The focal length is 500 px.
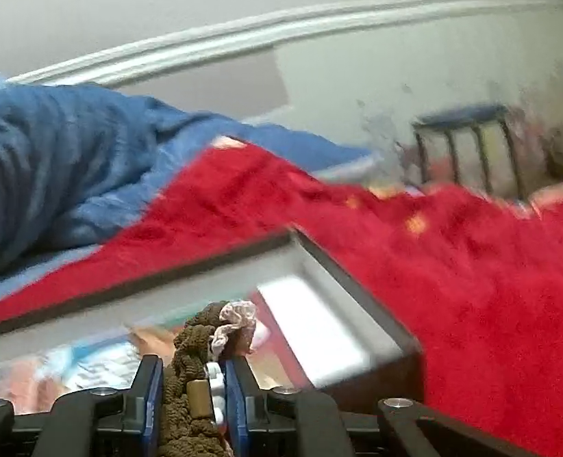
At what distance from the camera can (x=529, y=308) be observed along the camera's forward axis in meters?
0.291

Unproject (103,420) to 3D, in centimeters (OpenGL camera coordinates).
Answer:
(-3.4, -3.7, -8.9)

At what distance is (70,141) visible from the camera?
748 millimetres

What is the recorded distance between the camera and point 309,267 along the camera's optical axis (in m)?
0.413

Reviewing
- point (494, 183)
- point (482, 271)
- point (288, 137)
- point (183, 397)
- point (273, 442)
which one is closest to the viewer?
point (273, 442)

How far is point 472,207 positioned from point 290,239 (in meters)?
0.174

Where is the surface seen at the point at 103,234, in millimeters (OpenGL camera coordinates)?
(-278, -8, -766)

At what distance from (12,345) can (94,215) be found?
1.369 feet

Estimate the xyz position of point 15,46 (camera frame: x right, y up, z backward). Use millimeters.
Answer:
(-628, 454, -1063)

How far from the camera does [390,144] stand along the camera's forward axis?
167.1cm

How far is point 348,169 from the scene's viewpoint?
723 millimetres

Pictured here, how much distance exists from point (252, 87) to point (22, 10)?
0.657 meters

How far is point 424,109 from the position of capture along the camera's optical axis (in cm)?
174.7

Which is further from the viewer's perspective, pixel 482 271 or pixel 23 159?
pixel 23 159

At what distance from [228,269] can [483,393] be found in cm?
24.4

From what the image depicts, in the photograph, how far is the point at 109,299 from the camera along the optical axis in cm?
40.5

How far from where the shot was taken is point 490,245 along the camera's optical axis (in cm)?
39.6

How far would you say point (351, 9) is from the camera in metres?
1.562

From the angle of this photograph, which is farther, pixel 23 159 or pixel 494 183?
pixel 494 183

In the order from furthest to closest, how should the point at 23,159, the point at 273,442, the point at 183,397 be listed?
the point at 23,159, the point at 183,397, the point at 273,442

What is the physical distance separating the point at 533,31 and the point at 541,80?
9.38 inches

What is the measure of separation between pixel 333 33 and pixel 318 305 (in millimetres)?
1339

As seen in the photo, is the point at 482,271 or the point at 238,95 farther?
the point at 238,95
